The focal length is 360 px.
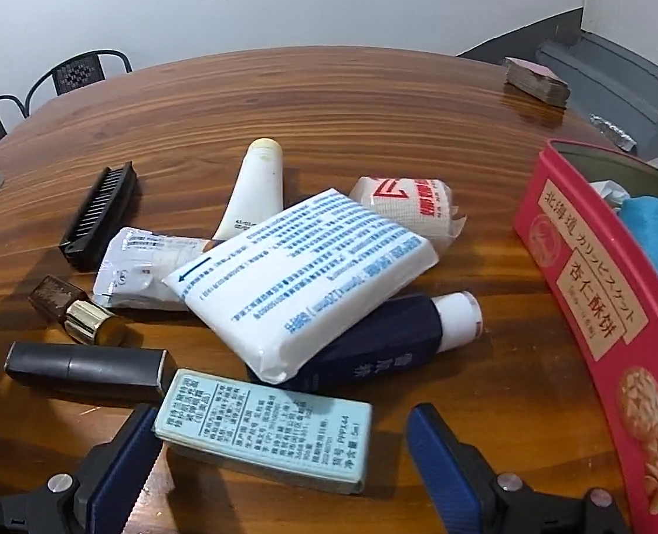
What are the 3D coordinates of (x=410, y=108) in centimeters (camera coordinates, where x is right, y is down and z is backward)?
(8.5, -15.9, -33.2)

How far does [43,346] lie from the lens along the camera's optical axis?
0.368ft

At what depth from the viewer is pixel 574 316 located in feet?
0.481

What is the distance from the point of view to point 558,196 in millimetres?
154

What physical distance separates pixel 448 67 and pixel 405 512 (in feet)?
1.949

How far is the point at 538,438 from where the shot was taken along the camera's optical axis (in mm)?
112

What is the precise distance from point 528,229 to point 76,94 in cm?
72.7

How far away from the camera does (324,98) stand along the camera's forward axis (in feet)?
1.133

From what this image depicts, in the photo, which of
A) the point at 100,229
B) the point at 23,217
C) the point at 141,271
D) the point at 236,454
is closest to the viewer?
the point at 236,454

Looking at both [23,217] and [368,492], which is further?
[23,217]

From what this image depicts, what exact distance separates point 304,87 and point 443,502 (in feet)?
1.320

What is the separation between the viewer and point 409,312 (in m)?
0.119

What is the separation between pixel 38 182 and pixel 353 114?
1.003ft

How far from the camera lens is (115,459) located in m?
0.068

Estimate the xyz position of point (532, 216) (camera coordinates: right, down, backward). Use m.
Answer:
(0.115, -0.031, -0.179)

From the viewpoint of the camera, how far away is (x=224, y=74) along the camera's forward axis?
436mm

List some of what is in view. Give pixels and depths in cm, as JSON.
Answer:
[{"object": "red tin", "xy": [583, 286], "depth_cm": 14.0}, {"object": "white tube", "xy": [256, 187], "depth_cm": 18.5}, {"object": "bandage roll", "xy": [406, 204], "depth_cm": 15.3}, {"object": "tissue pack", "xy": [302, 281], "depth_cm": 10.1}, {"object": "dark blue bottle", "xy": [385, 351], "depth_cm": 11.4}, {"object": "black comb", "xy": [101, 216], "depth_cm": 18.0}]
